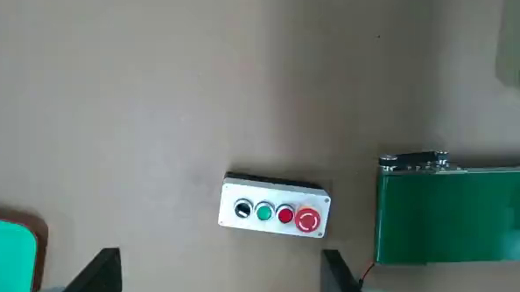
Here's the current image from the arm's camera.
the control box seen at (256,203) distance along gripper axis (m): 0.364
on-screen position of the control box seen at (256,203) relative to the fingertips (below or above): above
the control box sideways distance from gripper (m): 0.025 right
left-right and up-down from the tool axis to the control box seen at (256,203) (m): 0.025 right; 0.087 down
